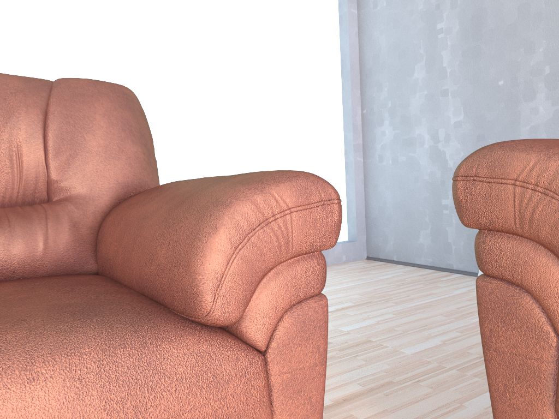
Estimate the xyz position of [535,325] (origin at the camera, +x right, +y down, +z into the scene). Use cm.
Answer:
(38, 17, 72)

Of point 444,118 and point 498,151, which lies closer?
point 498,151

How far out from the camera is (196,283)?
68 centimetres

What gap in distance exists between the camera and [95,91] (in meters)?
1.29

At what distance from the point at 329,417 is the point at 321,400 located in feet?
1.63

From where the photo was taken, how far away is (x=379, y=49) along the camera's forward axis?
3.30 m

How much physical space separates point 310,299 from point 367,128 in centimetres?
282

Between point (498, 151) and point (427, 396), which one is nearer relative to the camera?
point (498, 151)

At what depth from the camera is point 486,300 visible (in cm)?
78

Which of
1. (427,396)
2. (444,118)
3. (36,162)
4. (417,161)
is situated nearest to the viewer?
(36,162)

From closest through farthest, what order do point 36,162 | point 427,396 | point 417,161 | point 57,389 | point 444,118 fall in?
point 57,389
point 36,162
point 427,396
point 444,118
point 417,161

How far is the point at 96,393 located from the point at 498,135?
255cm

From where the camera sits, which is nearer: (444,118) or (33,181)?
(33,181)

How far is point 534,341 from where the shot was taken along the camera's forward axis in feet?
2.36

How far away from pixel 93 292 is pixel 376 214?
277cm

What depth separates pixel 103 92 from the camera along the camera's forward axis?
131 cm

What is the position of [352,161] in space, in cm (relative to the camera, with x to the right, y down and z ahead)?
(53, -35, 347)

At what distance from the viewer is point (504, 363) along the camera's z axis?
76cm

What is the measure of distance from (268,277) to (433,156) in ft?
8.14

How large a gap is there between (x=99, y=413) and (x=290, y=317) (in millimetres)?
304

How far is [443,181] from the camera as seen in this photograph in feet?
9.63

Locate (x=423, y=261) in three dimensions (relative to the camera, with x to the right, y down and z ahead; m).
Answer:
(0.93, 0.33, 3.11)

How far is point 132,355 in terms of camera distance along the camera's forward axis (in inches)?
24.5
